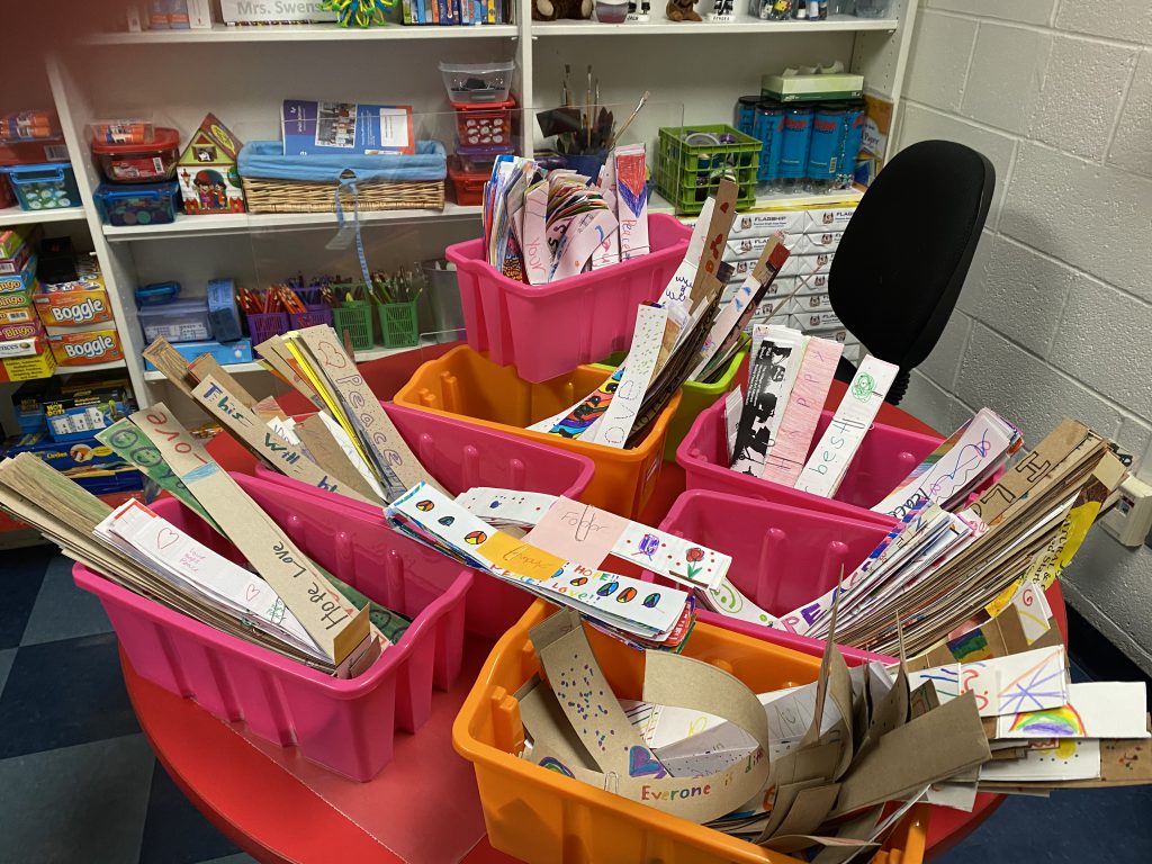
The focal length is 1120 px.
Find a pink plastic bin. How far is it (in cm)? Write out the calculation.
Pixel: (287, 682)
Opposite edges: (114, 627), (460, 651)
Size in the image = sqrt((460 - 114)^2 + (651 - 627)^2) = 347 px
Actual size ≈ 28.4 cm
Depth = focal length * actual size / size in the image = 1120 * 28.4 / 347 = 91.7 cm
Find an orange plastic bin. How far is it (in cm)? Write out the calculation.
Pixel: (538, 402)
Opposite edges: (423, 366), (658, 474)
Size in the image = sqrt((658 - 423)^2 + (474 - 366)^2) = 259 px
Actual size ≈ 28.3 cm
Depth = focal length * actual size / size in the image = 1120 * 28.3 / 259 = 122.4 cm
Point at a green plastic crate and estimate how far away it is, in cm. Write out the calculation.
Pixel: (705, 165)
Opposite edges: (656, 171), (759, 162)
Size in the image = sqrt((759 - 656)^2 + (171 - 162)^2) = 103 px
Actual size ≈ 17.6 cm
Depth = focal length * actual size / size in the image = 1120 * 17.6 / 103 = 191.4 cm
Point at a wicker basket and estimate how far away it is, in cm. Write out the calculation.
Pixel: (326, 196)
Opposite edges: (245, 196), (441, 196)
Size in the image = 441 - 245 = 196 px
Actual size ≈ 30.5 cm
Depth = focal length * actual size / size in the image = 1120 * 30.5 / 196 = 174.3 cm
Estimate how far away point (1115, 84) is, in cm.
152.7
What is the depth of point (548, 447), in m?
1.053
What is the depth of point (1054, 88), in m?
1.632
